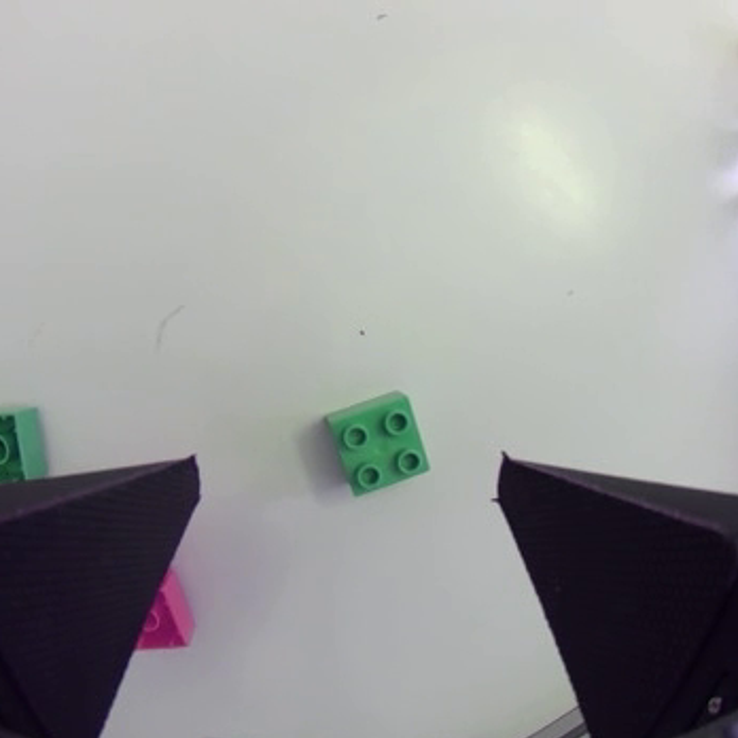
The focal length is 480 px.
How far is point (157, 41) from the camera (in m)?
0.186
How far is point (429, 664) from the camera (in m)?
0.202
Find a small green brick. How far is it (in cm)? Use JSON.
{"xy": [374, 427], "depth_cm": 17.9}
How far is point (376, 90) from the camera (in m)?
0.196
